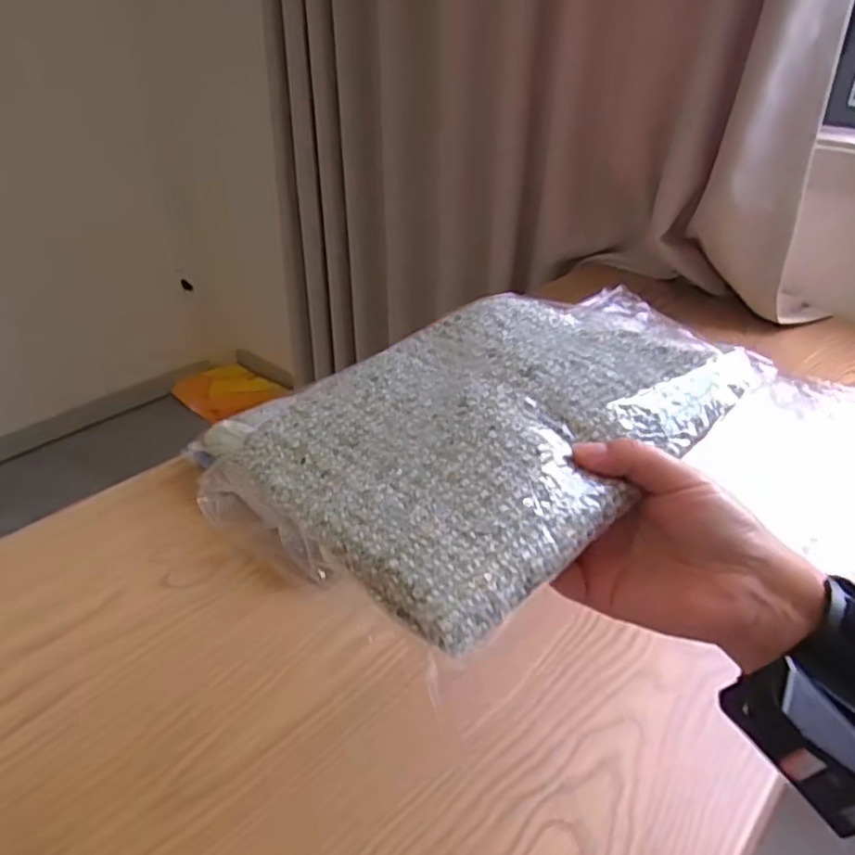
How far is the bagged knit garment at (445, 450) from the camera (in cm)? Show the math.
Endpoints: (200, 497), (771, 367)
True span ~ 32.0 cm
Span in the image = sqrt((771 - 200)**2 + (497 - 367)**2) = 586 px
Focal length ~ 670 px
Distance from the camera = focal length * true span / span in the image = 670 * 32.0 / 586 = 36.6 cm
